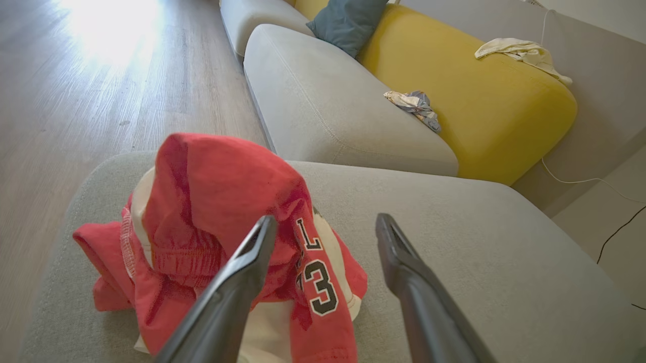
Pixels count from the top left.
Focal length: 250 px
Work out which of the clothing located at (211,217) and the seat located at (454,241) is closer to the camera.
the clothing
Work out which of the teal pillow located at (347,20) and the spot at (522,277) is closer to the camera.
the spot at (522,277)
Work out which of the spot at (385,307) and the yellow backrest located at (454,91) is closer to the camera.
the spot at (385,307)
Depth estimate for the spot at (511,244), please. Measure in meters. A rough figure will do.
roughly 0.48 m
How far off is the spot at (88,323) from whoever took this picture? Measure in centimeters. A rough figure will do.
roughly 19 cm
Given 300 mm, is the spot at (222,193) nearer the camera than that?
yes
